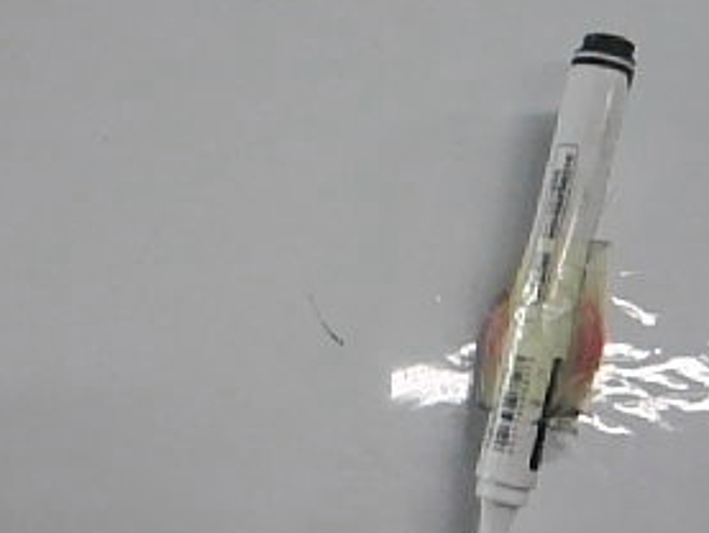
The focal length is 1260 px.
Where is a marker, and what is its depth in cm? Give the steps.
Position in the image: (543, 303)
Endpoints: (510, 303), (575, 318)
Size in pixels = sqrt((575 - 510)**2 + (318 - 303)**2) = 67 px
Physical size ~ 1.6 cm
Depth = focal length * physical size / size in pixels = 1260 * 1.6 / 67 = 30.1 cm
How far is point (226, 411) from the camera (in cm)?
31.3
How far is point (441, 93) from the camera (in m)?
0.32
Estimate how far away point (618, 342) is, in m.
0.32
